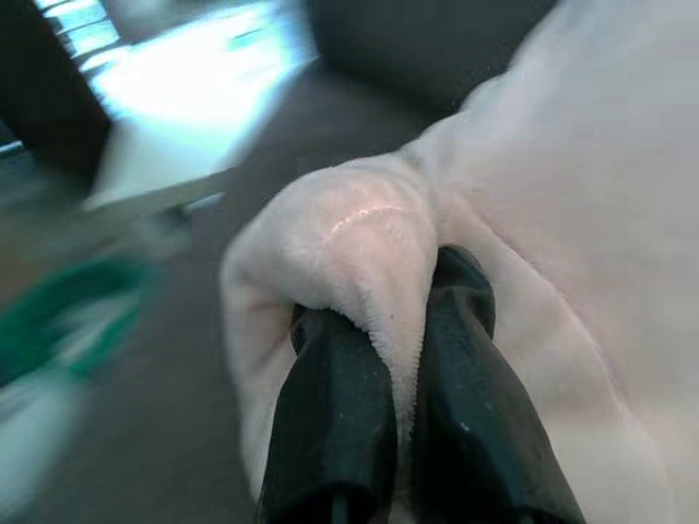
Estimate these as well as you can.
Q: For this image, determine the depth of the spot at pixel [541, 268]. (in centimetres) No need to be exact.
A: 10
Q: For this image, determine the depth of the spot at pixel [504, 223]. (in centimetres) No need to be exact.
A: 10
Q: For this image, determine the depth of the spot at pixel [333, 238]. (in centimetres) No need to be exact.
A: 7
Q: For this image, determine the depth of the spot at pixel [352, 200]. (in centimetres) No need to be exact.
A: 8
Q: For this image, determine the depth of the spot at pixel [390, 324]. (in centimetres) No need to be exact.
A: 6
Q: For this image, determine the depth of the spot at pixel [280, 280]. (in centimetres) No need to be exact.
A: 8
